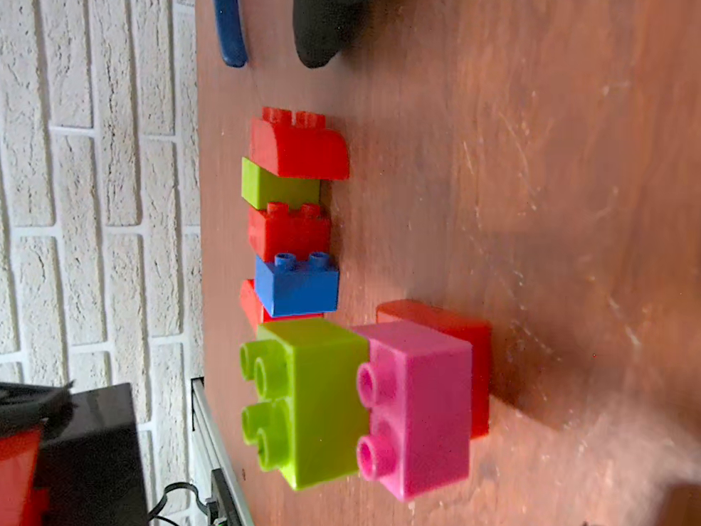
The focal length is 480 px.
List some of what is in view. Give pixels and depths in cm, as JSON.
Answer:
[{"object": "blue brick", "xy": [298, 287], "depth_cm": 21.9}, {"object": "pink brick", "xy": [420, 406], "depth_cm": 10.2}, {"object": "lime green brick", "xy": [308, 398], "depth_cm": 11.0}]

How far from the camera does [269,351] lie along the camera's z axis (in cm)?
11.9

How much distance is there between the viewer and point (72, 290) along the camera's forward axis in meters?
0.66

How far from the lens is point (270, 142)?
209 millimetres

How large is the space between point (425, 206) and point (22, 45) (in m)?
0.63

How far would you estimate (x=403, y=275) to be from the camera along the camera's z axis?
6.53 inches

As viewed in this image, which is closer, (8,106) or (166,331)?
(8,106)

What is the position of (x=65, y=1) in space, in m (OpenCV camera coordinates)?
(-0.319, -0.278, 0.609)

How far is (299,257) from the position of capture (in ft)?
0.75

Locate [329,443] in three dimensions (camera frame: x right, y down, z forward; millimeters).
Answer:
(-4, 40, 113)

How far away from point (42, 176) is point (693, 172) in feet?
2.29

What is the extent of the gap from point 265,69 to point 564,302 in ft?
0.88

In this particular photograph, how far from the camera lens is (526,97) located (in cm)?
11.1

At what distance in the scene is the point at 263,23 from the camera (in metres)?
0.32

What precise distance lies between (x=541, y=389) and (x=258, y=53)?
294mm

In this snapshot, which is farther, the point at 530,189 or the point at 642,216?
the point at 530,189

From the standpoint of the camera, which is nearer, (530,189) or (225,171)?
(530,189)

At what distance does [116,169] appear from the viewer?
656 mm
